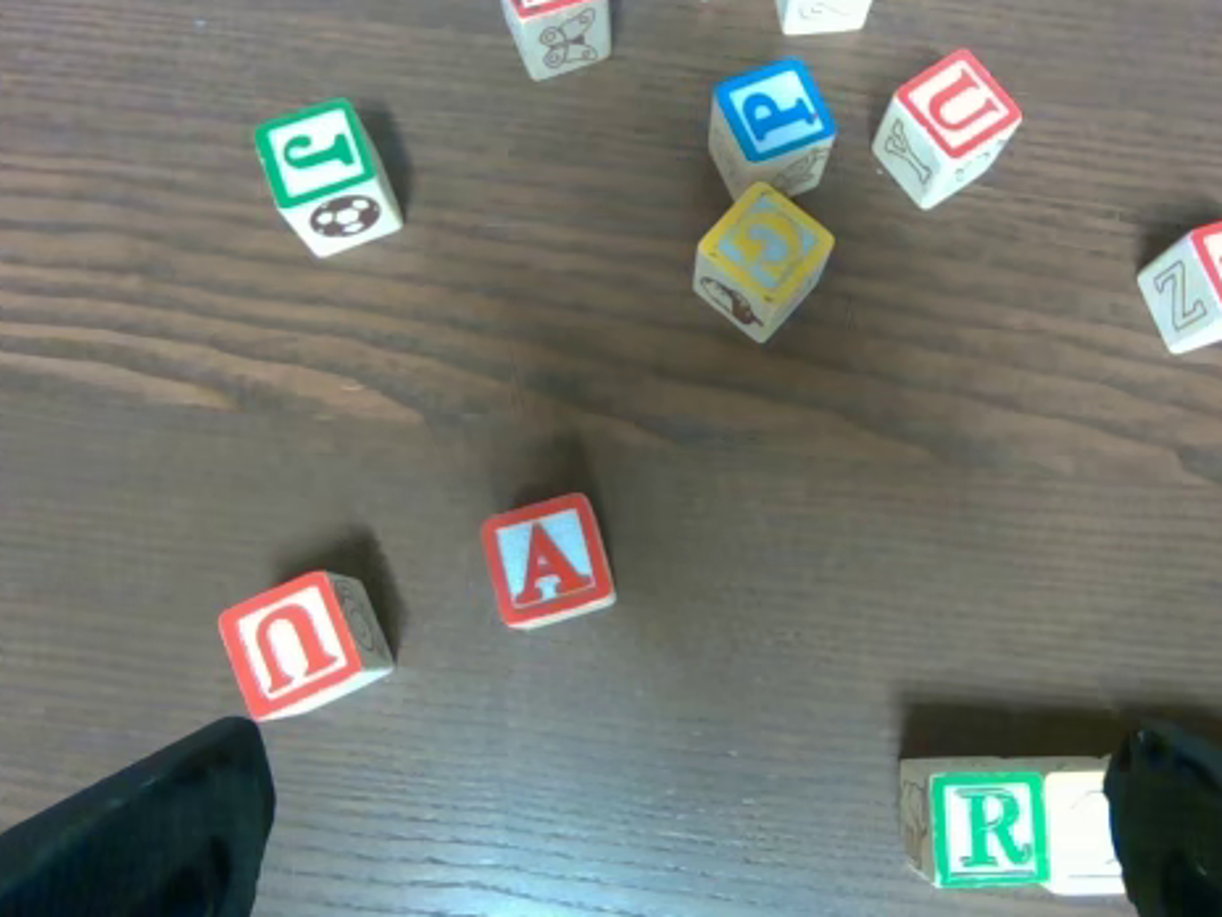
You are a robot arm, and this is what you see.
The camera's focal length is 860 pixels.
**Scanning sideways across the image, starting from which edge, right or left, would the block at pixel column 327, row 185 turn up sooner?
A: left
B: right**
A

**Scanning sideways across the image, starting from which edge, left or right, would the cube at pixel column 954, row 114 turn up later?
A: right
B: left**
B

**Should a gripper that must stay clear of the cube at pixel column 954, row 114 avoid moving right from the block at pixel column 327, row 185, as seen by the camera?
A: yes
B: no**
A

